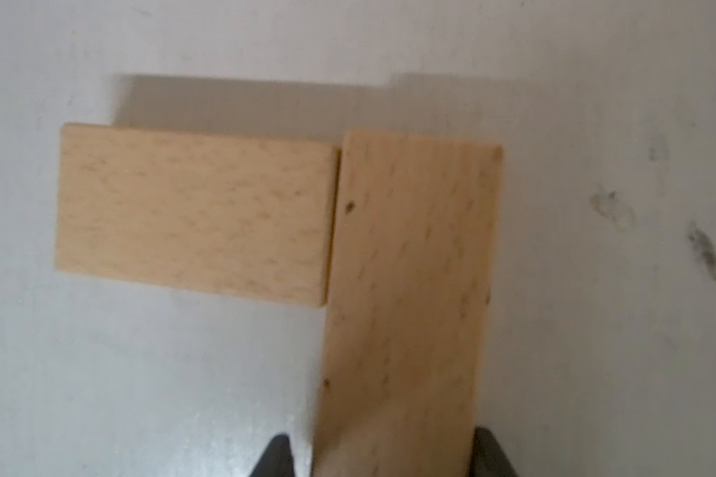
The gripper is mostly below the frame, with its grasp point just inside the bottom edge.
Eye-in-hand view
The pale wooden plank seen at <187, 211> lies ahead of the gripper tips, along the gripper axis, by 1.7 centimetres.
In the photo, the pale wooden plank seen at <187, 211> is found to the left of the gripper.
